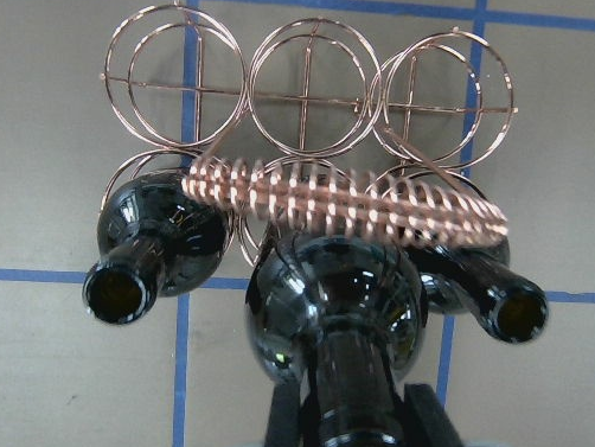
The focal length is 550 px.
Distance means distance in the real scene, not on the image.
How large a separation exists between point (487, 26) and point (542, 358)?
11.90 inches

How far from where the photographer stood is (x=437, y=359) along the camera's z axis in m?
0.498

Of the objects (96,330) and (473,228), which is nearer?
(473,228)

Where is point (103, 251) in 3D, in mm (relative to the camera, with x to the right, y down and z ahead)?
(-109, 16, 312)

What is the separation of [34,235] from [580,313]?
48.5cm

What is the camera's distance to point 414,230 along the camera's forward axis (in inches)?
6.56

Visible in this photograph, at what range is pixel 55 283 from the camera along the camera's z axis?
0.473m

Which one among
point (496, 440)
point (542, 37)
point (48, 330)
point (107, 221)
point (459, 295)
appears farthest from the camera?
point (496, 440)

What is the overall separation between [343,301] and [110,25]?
13.91 inches

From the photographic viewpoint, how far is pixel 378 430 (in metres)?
0.127

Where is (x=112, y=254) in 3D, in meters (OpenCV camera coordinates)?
(-0.077, 0.013, 0.230)

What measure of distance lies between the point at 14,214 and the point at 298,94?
255 mm

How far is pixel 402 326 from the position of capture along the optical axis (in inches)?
7.47

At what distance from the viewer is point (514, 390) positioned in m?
0.507

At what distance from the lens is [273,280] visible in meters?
0.202

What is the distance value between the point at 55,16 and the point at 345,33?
23.1 centimetres

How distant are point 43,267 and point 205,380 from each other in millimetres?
169

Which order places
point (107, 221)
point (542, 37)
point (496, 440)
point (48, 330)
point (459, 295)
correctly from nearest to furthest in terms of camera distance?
point (459, 295), point (107, 221), point (542, 37), point (48, 330), point (496, 440)

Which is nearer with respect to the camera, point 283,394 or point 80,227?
point 283,394

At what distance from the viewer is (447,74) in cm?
45.2

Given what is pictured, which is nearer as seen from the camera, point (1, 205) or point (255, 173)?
point (255, 173)

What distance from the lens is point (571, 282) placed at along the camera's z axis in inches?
19.27

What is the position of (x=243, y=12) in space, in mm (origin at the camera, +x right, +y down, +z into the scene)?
(-43, -169, 437)
